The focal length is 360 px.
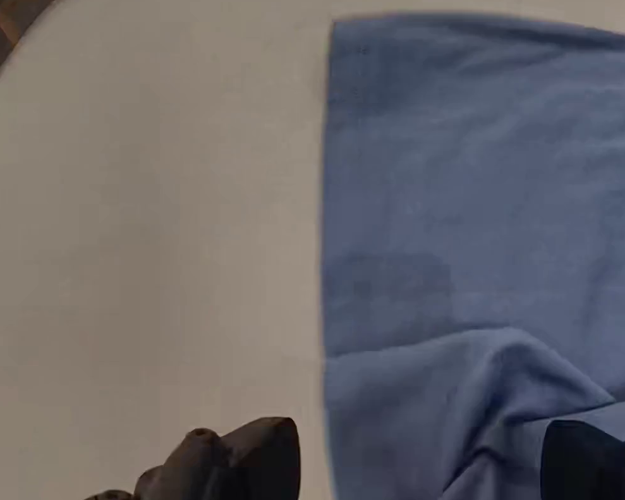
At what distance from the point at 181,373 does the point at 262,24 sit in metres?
0.241

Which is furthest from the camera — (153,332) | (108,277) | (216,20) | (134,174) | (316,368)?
(216,20)

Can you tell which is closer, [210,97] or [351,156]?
[351,156]

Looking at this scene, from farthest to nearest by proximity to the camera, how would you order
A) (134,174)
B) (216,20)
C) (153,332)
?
(216,20), (134,174), (153,332)

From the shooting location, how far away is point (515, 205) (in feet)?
0.468

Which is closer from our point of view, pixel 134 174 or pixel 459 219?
pixel 459 219

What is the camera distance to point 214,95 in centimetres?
22.4

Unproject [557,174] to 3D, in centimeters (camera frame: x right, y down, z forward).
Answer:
(11.4, -3.8, 14.1)

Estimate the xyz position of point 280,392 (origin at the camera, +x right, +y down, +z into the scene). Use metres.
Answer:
(-0.016, 0.059, 0.145)

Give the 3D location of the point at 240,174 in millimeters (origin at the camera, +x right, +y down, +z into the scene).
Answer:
(-40, -40, 191)

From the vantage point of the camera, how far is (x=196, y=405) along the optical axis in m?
0.154

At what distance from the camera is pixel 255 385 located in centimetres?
14.8

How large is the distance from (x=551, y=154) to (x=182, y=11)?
35.0cm

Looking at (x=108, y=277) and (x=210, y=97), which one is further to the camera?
(x=210, y=97)

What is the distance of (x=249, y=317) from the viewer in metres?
0.160

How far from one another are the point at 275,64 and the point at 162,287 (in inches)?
5.94

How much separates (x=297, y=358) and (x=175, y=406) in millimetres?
68

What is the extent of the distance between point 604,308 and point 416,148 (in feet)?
0.383

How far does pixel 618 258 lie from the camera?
11.9 centimetres

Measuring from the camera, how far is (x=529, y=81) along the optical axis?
0.539 ft

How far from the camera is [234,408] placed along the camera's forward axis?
148 millimetres

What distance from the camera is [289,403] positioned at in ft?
0.467

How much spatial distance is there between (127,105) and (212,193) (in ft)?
0.474
